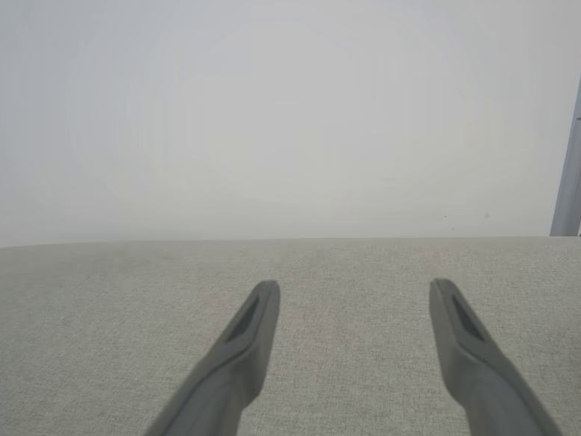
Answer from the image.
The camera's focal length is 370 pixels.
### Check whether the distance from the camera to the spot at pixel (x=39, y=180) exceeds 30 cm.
yes

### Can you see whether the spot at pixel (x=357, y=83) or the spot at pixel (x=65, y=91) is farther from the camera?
spot at pixel (x=65, y=91)

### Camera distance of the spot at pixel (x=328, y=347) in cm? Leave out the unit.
28.5

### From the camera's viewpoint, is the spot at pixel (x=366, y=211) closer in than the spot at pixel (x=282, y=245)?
no

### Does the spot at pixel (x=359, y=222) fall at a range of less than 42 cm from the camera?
no

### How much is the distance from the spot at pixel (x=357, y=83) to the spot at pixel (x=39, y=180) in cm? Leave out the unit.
59.0

